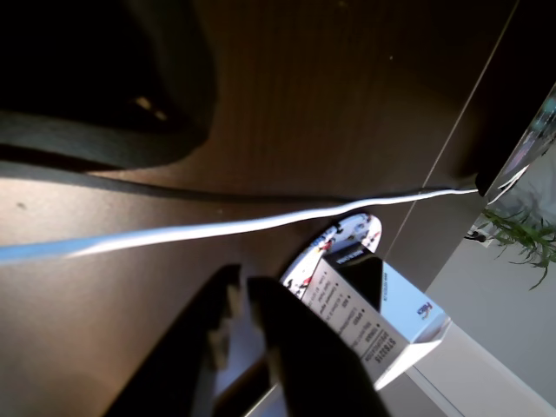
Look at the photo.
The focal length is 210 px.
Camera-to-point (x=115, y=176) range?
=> 7.5 cm
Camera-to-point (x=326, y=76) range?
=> 10.0 cm
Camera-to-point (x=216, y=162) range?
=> 9.2 cm
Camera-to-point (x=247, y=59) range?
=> 7.9 cm
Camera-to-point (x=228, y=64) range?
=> 7.7 cm
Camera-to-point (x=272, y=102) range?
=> 9.3 cm
